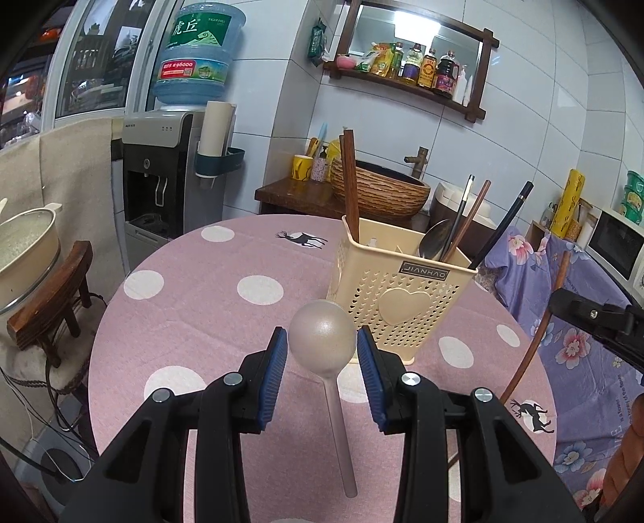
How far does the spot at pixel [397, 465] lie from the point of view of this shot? I'd estimate 17.5 centimetres.
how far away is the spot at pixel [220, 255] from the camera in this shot It's 40.8 centimetres away.
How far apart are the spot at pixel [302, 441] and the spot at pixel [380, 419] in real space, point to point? It comes to 16.5 centimetres.
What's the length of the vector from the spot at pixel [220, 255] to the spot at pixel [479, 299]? It's about 55.5 centimetres.
